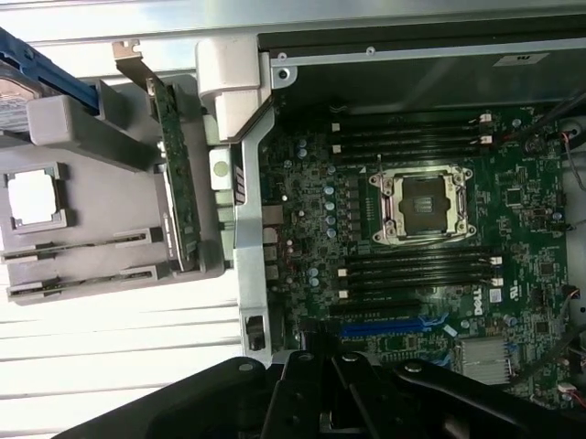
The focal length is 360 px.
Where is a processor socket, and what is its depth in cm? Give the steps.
Position in the image: (422, 198)
Endpoints: (381, 207), (465, 202)
Span in the image = sqrt((465 - 381)**2 + (207 - 202)**2) = 84 px
Physical span ~ 8.3 cm
Depth = focal length * physical span / span in the image = 360 * 8.3 / 84 = 35.6 cm
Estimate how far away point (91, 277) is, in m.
0.36
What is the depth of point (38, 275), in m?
0.36
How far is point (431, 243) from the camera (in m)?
0.35
